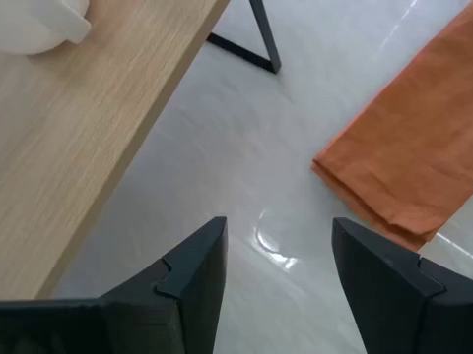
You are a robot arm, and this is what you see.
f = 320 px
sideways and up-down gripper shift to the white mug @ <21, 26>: Left by 5.4 inches / up by 2.8 inches.
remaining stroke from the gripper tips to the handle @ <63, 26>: 2.8 inches.
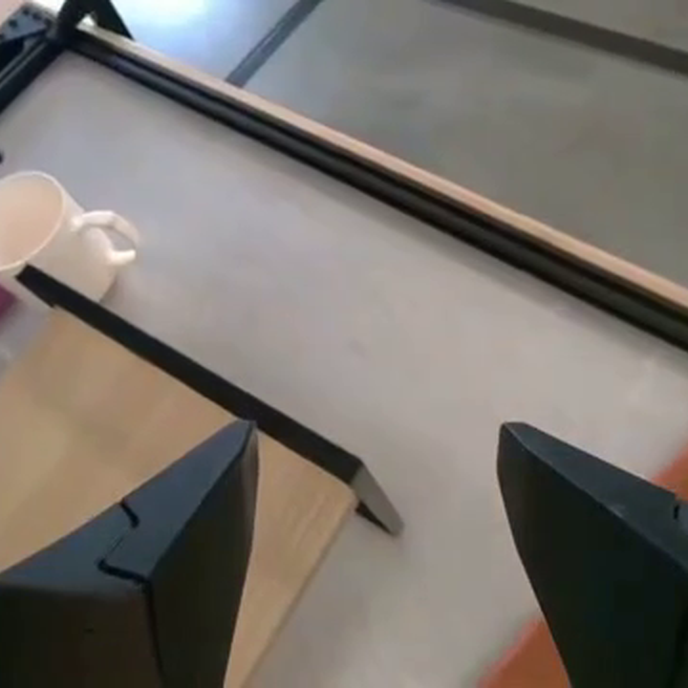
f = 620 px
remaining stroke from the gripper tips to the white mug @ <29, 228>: 13.8 inches.
